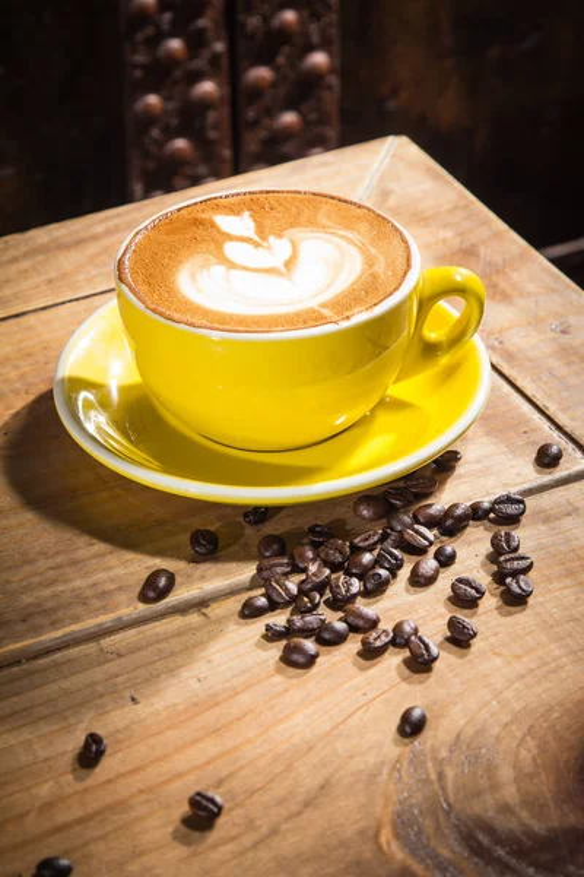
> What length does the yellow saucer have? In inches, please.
~5.5 inches
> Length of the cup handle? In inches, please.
~1.7 inches
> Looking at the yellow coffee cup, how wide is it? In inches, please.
~4.4 inches
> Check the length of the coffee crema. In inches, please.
~4.0 inches
